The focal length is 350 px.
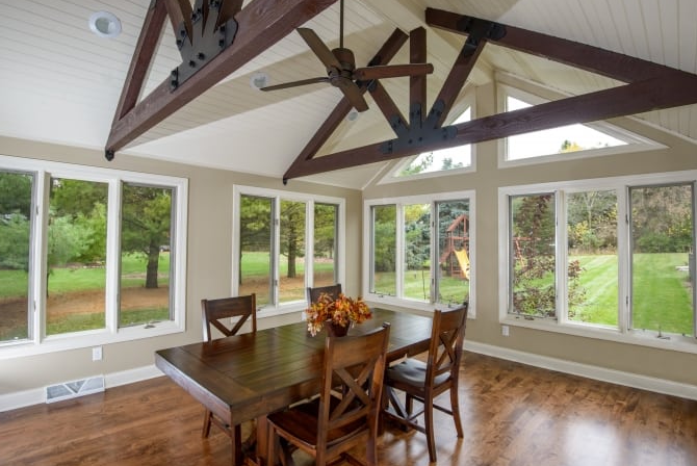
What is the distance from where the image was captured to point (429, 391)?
2.40m

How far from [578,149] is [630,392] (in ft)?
8.49

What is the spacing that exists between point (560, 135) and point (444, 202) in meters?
1.66

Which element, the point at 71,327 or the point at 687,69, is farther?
the point at 71,327

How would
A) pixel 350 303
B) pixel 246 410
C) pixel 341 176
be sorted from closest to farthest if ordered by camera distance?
pixel 246 410 < pixel 350 303 < pixel 341 176

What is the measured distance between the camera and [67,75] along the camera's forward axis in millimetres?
2846

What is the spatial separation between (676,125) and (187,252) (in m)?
5.09

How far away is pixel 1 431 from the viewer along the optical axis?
2.72 meters

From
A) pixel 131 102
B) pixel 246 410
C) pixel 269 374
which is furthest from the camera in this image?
pixel 131 102

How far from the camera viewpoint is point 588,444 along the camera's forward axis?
257cm

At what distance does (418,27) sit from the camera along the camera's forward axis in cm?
337

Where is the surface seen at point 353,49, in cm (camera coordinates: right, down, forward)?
(5, -193, 369)

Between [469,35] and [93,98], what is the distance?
3.35 meters

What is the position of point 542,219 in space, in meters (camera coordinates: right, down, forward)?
(2.37, -0.16, 4.29)

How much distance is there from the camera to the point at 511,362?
169 inches

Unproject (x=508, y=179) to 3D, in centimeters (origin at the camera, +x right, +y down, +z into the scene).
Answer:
(204, -69, 449)

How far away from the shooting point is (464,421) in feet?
9.46

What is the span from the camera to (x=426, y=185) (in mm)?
5345

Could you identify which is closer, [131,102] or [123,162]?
[131,102]

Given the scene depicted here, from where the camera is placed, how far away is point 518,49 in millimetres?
2886

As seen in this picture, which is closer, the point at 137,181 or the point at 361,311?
the point at 361,311

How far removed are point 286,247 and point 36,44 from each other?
3369 millimetres

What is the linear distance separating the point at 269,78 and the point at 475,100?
111 inches
